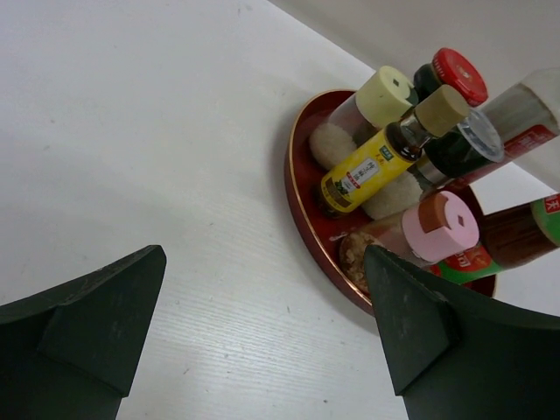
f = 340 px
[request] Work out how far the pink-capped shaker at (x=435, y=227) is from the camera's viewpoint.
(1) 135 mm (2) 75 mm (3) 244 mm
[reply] (3)
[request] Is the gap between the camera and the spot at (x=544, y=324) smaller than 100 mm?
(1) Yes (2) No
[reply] (1)
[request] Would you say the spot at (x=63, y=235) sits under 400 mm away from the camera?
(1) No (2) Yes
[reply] (2)
